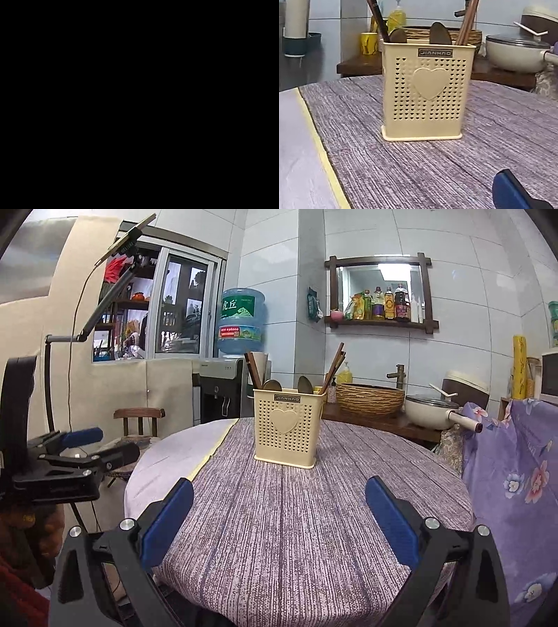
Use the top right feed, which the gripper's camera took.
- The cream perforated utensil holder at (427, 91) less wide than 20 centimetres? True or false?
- true
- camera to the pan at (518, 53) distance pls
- 91.4 centimetres
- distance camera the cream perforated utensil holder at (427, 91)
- 40.7 centimetres
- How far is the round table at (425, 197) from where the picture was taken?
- 29.0 centimetres
